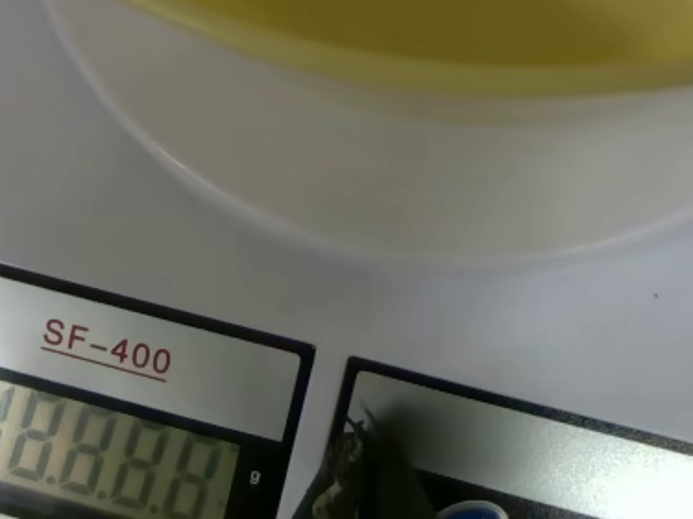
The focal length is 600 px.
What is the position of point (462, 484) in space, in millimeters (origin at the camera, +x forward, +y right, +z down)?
(96, 19, 36)

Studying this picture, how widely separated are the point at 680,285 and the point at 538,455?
35mm

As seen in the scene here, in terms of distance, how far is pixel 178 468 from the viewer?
102mm

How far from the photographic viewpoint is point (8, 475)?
0.106 m

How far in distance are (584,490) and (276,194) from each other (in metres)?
0.067

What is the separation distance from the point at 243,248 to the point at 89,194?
0.092ft

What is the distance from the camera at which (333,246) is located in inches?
3.50

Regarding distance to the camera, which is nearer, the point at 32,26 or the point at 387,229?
the point at 387,229

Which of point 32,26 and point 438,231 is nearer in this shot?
point 438,231

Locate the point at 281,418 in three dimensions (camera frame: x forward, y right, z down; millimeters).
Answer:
(100, -10, 26)

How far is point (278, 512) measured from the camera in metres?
0.100

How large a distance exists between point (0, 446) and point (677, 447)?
11.3 cm

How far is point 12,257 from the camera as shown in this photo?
105 millimetres

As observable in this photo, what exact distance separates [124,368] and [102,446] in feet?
0.046

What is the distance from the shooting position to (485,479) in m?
0.096

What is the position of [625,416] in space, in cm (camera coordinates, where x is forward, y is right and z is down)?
(9.3, 4.4, 2.5)

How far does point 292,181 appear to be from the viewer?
0.088 metres

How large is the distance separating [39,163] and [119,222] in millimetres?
18

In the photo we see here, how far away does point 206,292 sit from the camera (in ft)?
0.330

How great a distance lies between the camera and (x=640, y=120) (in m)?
0.081
